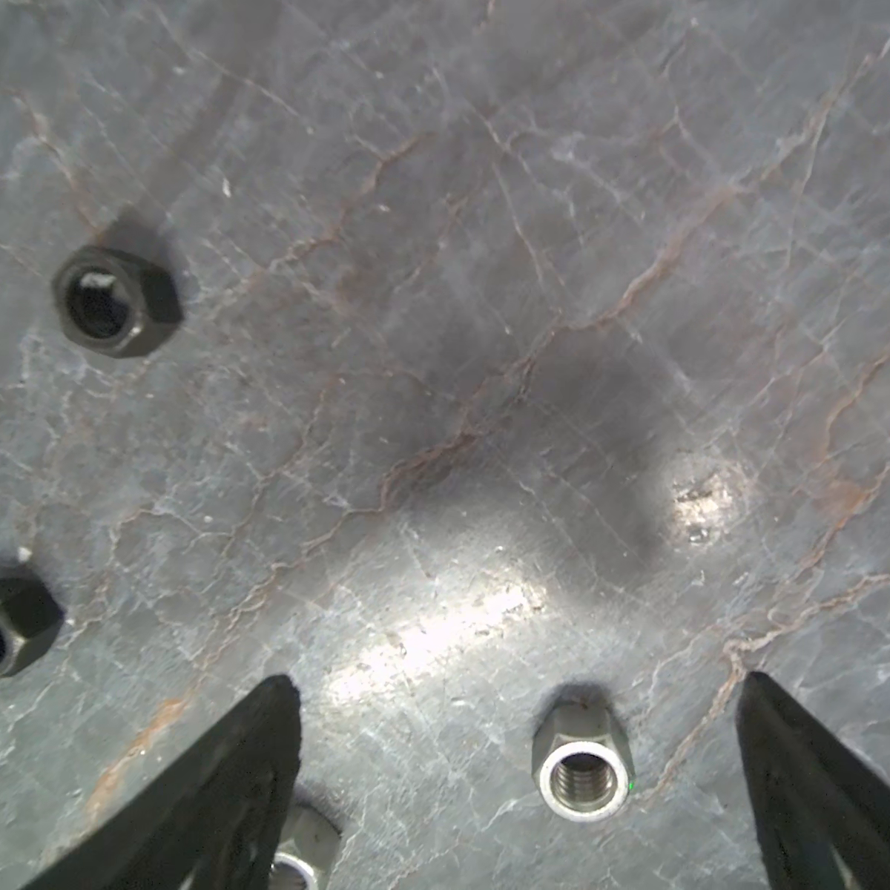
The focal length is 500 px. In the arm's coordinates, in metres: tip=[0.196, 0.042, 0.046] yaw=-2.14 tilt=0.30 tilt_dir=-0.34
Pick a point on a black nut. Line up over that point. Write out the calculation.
Black nut: pixel (118, 304)
Where the gripper would land: (523, 604)
Gap right in the picture: about -0.093 m
Gap up in the picture: about 0.072 m
Picture right, in the arm's axes = (cos(yaw), sin(yaw)) = (cos(-2.14), sin(-2.14)) = (-0.539, -0.842)
Picture up, in the arm's axes = (-sin(yaw), cos(yaw)) = (0.842, -0.539)
Move = gap right * picture right + gap up * picture up = -0.093 * (-0.539, -0.842) + 0.072 * (0.842, -0.539) = (0.111, 0.039) m
Target = tip + move = (0.196, 0.042) + (0.111, 0.039) = (0.307, 0.081) m
Length of the move = sqrt(0.111^2 + 0.039^2) = 0.118 m
Lined up already (within 0.02 m)? 0.118 >= 0.02, so no
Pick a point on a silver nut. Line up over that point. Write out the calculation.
Silver nut: pixel (583, 767)
Where the gripper would land: (523, 604)
Gap right in the picture: about 0.016 m
Gap up in the picture: about -0.042 m
Picture right, in the arm's axes = (cos(yaw), sin(yaw)) = (cos(-2.14), sin(-2.14)) = (-0.539, -0.842)
Picture up, in the arm's axes = (-sin(yaw), cos(yaw)) = (0.842, -0.539)
Move = gap right * picture right + gap up * picture up = 0.016 * (-0.539, -0.842) + (-0.042) * (0.842, -0.539) = (-0.044, 0.009) m
Target = tip + move = (0.196, 0.042) + (-0.044, 0.009) = (0.152, 0.051) m
Length of the move = sqrt((-0.044)^2 + 0.009^2) = 0.045 m
Lined up already (within 0.02 m)? 0.045 >= 0.02, so no
